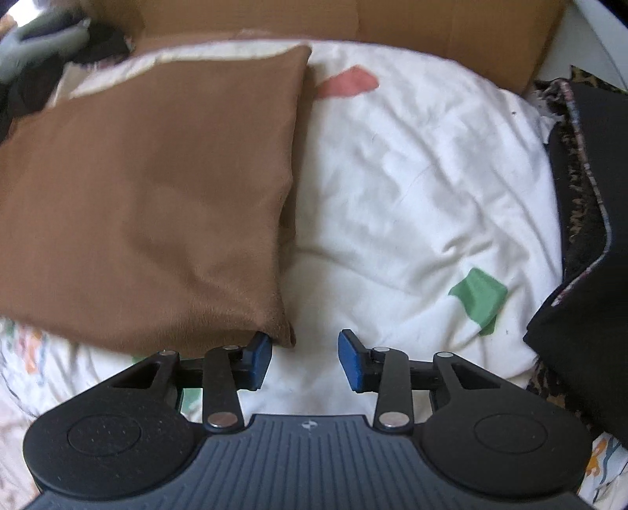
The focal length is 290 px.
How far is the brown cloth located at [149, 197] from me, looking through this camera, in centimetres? 20 cm
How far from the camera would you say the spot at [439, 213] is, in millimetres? 189 mm
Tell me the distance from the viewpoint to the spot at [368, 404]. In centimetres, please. 16 cm
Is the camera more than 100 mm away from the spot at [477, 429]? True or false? false
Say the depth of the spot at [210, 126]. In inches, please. 9 in
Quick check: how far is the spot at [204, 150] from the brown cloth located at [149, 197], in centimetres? 6 cm
